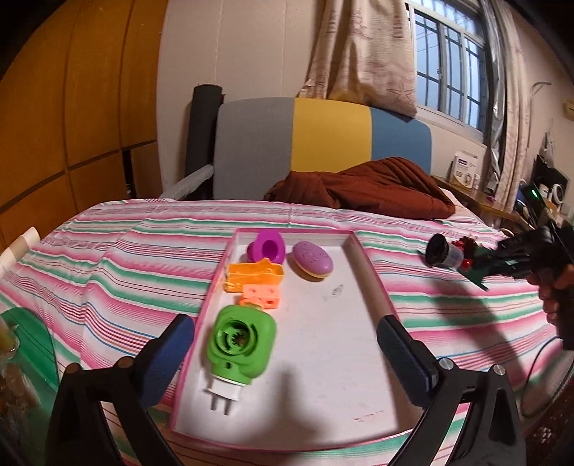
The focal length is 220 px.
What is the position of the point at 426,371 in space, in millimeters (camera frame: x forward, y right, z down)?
(61, 53, 46)

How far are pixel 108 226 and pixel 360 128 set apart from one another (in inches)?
42.19

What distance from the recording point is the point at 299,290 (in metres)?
0.266

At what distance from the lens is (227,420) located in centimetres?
13.0

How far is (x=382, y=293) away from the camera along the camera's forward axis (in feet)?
0.750

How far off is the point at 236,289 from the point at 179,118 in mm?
1349

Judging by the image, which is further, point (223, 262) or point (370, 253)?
point (370, 253)

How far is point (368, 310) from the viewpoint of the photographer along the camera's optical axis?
23.8 centimetres

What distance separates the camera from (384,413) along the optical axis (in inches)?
5.21

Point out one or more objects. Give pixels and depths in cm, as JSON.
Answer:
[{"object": "purple cup", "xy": [266, 247], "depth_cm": 29.9}, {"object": "pink-rimmed white tray", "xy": [373, 283], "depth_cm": 25.3}, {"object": "purple oval soap", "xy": [312, 257], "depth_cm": 28.6}, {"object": "brown blanket", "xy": [362, 189], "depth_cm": 52.5}]

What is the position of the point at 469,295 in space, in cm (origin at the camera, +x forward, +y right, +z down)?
(26.0, 30.3, 7.4)

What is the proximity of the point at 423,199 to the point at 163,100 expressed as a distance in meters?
1.509

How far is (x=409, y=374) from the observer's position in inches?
2.74

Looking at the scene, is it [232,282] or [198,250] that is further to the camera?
[198,250]

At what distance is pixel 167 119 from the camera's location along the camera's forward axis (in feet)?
3.552

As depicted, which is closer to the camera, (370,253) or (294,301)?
(294,301)

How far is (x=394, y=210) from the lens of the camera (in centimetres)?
49.1

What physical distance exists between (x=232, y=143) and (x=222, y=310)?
985 millimetres
